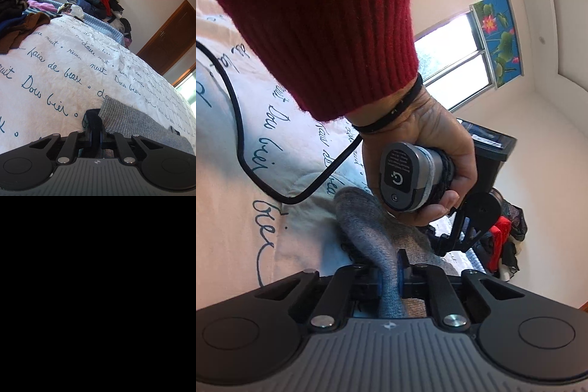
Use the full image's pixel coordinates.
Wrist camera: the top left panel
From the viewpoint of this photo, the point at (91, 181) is 4 cm away.
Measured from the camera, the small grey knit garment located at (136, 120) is 19 cm away.
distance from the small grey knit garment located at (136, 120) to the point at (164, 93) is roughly 35 cm
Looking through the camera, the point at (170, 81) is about 220 cm away.
